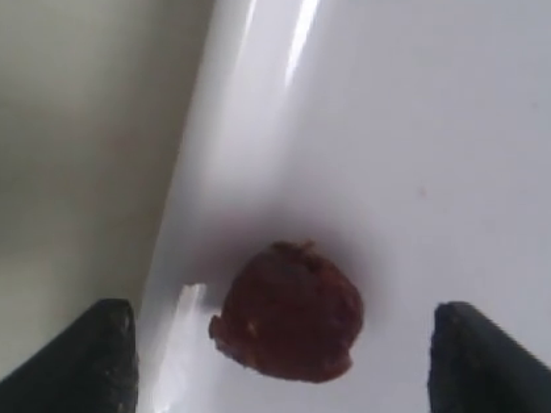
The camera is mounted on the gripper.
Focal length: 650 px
Is the point at 8,121 more than 11 cm from where the picture was taken?
Yep.

Is the point at 370,303 more than 7.4 cm from where the picture was taken?
Yep.

Is the point at 145,201 more than 10 cm from where the picture was taken?
Yep.

Is the point at 108,234 more than 7.2 cm from where the picture was taken?
Yep.

Is the point at 32,175 more than 6.3 cm from where the picture was taken?
Yep.

Is the point at 197,399 more than 8 cm from where the picture was taken?
Yep.

